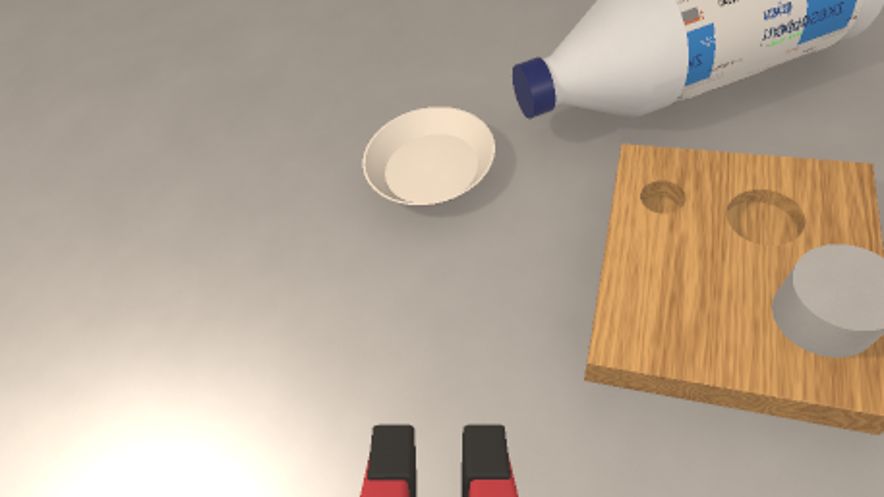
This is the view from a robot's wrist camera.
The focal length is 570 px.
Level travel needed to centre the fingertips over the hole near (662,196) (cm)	18.4
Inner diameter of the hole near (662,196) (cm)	2.2
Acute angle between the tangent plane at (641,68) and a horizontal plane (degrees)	68
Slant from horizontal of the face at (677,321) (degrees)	0
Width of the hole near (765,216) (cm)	3.4
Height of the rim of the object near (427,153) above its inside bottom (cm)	1.2
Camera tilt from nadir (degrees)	37
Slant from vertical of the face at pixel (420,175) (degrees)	90
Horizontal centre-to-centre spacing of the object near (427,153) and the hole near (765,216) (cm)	18.0
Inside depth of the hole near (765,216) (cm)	0.9
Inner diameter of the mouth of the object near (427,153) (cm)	7.6
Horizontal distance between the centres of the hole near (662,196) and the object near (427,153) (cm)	13.3
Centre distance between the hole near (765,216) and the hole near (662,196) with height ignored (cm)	4.7
